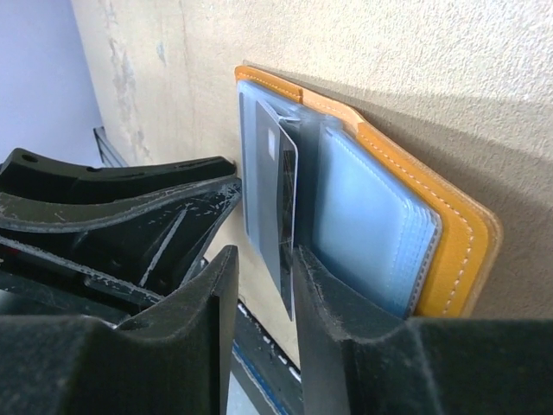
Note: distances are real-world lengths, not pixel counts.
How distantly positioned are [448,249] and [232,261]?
0.066m

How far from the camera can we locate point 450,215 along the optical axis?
0.294 ft

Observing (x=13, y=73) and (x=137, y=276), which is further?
(x=13, y=73)

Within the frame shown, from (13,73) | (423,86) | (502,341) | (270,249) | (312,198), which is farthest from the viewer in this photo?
(13,73)

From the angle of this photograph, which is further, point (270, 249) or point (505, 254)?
point (270, 249)

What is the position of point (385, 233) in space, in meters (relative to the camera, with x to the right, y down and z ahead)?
(0.031, 0.007, 0.107)

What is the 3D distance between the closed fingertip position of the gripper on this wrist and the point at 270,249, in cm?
3.4

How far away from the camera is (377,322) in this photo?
75 mm

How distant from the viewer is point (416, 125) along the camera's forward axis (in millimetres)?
119

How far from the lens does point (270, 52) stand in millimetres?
169

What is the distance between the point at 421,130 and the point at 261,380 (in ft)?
0.879

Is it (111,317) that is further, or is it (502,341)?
(111,317)

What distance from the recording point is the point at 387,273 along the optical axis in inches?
4.31

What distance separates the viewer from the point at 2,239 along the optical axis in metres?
0.154

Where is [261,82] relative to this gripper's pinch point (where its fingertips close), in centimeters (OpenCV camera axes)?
(-0.2, -7.6, 2.5)

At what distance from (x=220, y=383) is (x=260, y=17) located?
5.86 inches

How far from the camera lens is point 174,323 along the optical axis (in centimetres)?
7.2

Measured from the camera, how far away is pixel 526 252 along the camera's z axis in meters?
0.102

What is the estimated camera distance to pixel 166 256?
0.675 ft

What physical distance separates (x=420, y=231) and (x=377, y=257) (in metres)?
0.021

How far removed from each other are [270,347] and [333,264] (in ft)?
0.548

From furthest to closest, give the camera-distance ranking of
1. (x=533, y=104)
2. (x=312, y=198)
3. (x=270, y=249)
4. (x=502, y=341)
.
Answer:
1. (x=270, y=249)
2. (x=312, y=198)
3. (x=533, y=104)
4. (x=502, y=341)

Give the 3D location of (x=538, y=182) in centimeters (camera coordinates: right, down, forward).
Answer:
(6.5, -0.6, 9.4)

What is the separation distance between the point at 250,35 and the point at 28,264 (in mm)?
149

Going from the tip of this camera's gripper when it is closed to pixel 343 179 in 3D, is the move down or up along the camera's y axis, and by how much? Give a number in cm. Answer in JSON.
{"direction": "up", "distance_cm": 2.7}

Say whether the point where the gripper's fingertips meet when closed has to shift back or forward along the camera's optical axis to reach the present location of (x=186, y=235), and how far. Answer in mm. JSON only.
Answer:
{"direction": "forward", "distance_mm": 58}

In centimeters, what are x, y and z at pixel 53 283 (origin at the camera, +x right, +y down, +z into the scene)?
(-10.7, 3.6, 17.5)
